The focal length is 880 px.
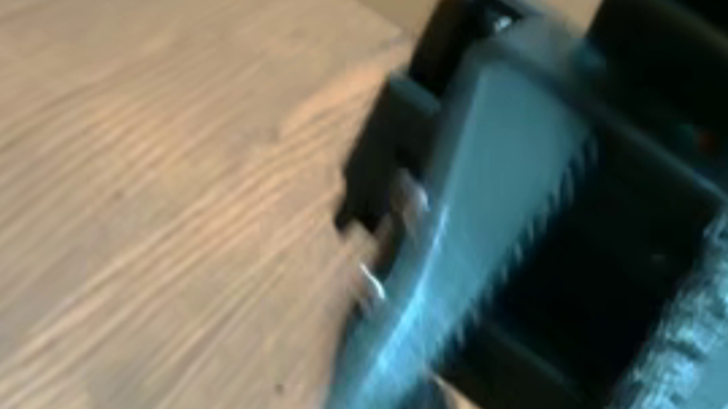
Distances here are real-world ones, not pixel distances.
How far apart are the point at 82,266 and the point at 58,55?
0.668ft

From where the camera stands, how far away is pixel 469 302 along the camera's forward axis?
0.12 m

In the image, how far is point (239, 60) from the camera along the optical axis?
74.8 centimetres

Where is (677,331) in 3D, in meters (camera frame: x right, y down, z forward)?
(0.045, 0.018, 0.121)

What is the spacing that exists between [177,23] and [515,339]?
64.1 centimetres

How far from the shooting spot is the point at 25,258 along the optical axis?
52.3cm

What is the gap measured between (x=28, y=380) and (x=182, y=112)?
264mm

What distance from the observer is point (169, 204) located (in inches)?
23.55

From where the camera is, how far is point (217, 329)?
1.764ft

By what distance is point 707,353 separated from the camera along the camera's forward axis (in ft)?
0.39

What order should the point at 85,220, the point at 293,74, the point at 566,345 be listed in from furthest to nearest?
the point at 293,74, the point at 85,220, the point at 566,345

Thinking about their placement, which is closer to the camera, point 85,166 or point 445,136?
point 445,136

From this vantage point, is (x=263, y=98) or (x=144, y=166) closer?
(x=144, y=166)

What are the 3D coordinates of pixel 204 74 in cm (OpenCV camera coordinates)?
(-12.4, -10.2, 71.8)

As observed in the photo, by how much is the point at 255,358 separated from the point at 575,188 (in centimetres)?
41.0

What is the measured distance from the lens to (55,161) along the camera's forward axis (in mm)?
588

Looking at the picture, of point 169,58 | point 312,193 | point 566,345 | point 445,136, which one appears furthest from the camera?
point 169,58

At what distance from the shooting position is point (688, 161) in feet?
0.45

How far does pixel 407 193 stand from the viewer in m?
0.17

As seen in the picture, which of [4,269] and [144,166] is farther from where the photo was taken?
[144,166]

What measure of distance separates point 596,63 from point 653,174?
0.02 m

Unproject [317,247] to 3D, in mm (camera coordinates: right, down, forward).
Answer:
(-31, 31, 622)
